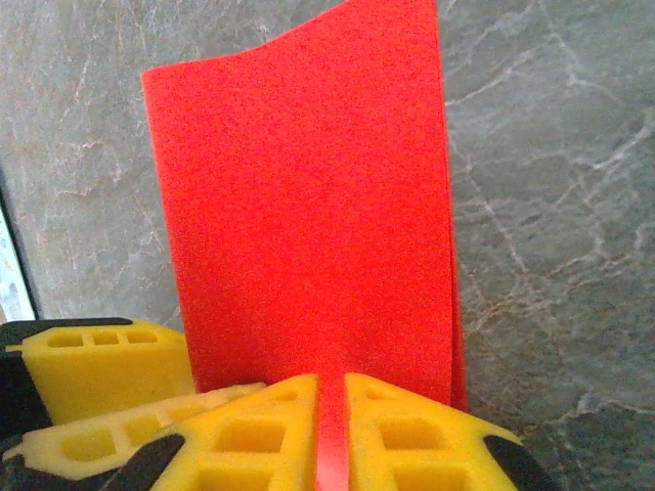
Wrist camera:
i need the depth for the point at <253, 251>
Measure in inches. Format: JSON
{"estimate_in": 4.7}
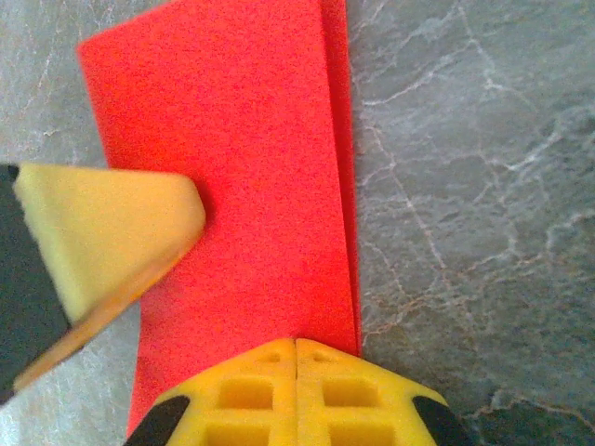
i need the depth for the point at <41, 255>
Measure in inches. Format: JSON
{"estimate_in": 2.7}
